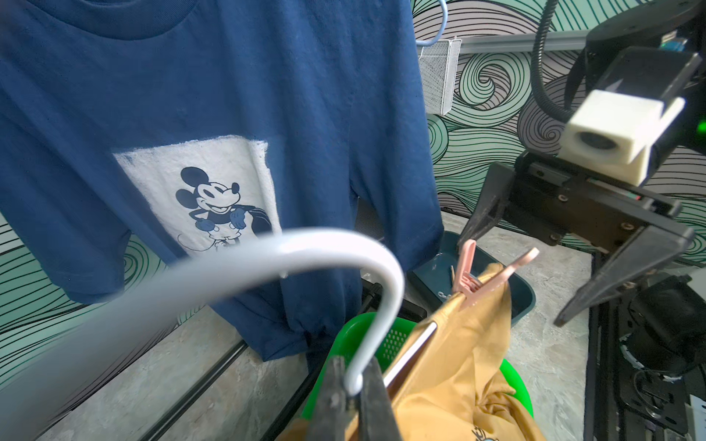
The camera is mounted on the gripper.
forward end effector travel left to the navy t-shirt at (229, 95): 0.190 meters.
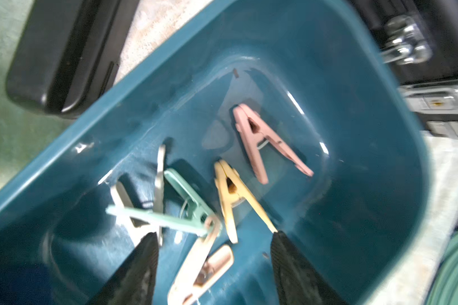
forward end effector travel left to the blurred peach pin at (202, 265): 0.029 meters.
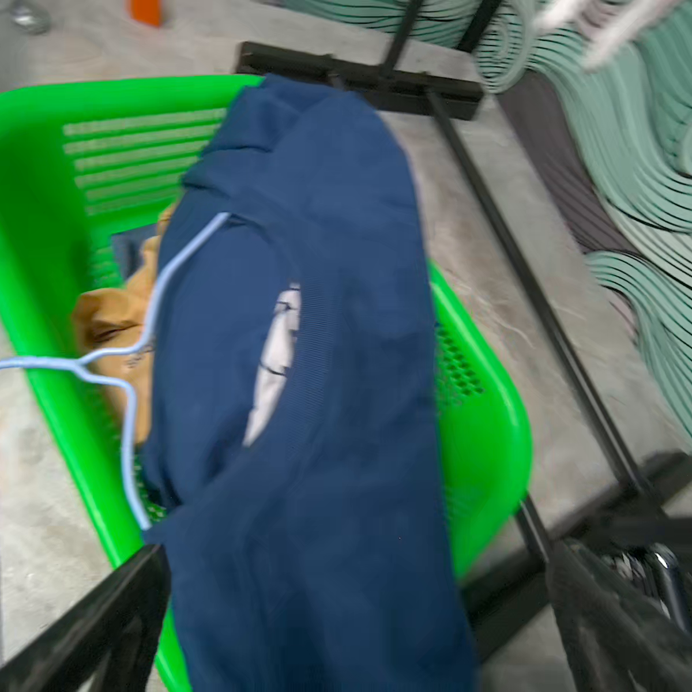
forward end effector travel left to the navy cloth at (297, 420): 0.100 meters.
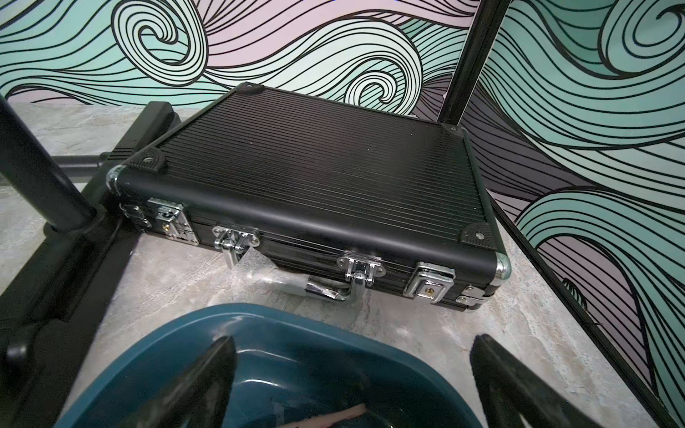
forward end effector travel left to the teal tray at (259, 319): 0.026 meters.
